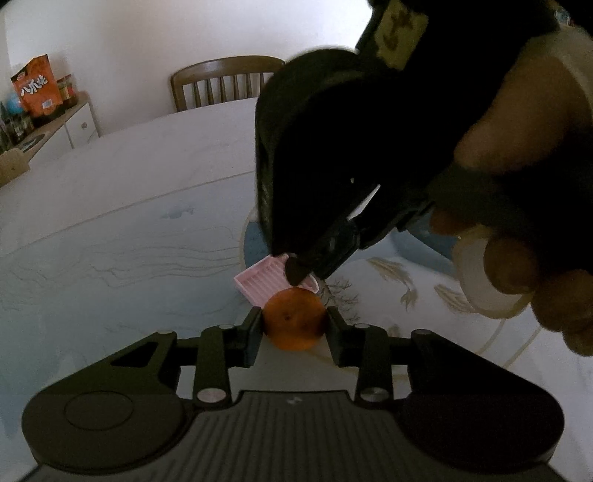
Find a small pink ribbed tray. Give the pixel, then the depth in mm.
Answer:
(261,280), 190 mm

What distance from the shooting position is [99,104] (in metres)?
0.818

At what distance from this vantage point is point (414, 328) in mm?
171

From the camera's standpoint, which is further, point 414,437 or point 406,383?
point 406,383

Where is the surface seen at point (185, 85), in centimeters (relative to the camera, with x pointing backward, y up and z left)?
(-90.6, 64.3, 43.3)

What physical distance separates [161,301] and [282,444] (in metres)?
0.171

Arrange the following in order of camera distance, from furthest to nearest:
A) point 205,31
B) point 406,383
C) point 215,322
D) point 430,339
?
point 205,31, point 215,322, point 406,383, point 430,339

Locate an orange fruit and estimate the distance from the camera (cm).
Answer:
(295,319), 13.5 cm

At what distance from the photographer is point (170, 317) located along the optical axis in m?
0.177

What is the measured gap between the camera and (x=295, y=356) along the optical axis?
0.524 ft

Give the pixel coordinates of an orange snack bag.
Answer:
(37, 87)

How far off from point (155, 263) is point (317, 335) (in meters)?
0.151

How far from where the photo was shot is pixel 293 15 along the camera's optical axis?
0.863 m

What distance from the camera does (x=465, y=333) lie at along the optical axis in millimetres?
164

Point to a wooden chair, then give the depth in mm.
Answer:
(222, 83), 969 mm

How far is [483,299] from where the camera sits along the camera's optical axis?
0.245ft

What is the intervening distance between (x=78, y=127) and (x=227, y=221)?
0.911 m

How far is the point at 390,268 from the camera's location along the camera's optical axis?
0.207 metres

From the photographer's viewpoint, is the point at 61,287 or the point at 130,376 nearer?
the point at 130,376

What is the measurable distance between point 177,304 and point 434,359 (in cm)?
17.0

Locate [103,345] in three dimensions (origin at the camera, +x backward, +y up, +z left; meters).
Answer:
(-0.156, -0.071, 0.138)
